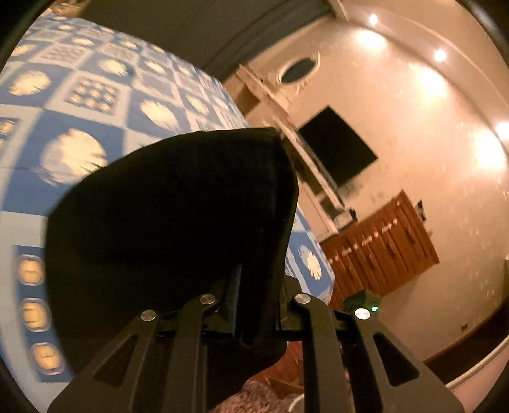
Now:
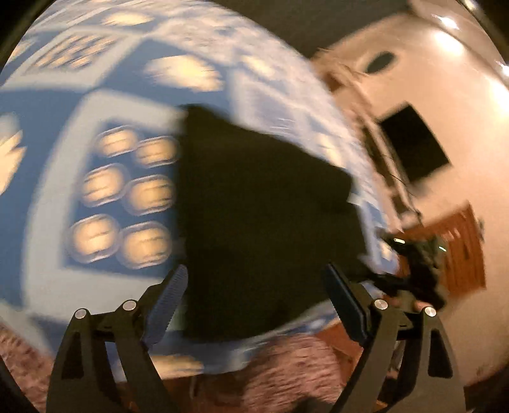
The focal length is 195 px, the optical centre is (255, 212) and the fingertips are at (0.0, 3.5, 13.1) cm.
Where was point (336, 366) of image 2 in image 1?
[273, 403]
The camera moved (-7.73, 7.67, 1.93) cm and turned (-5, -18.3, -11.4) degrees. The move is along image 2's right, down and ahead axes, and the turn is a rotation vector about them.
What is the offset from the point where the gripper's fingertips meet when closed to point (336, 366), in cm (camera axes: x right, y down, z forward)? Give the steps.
Same point in image 1: (273, 403)
Lens distortion: too large to triangulate
Estimated depth ≈ 20.1 cm
Right of the camera ≈ 12.0 cm
Down from the camera ≈ 22.9 cm
Offset = (right, down, depth) - fingertips = (12.0, 22.9, 20.1) - (0.0, 3.5, 13.1) = (12.0, 19.4, 7.0) cm
Is that point where the fingertips would close? no
